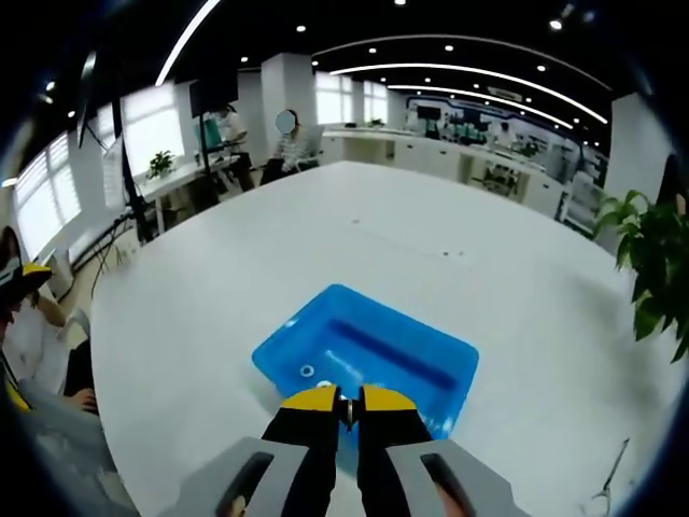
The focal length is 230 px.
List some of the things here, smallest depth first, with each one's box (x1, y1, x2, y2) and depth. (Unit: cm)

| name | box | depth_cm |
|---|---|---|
| blue plastic tray | [252, 284, 478, 438] | 25.1 |
| white office chair | [296, 125, 324, 171] | 194.7 |
| white desk | [320, 128, 564, 219] | 199.5 |
| black monitor | [463, 109, 481, 127] | 354.7 |
| black monitor | [418, 106, 441, 121] | 388.8 |

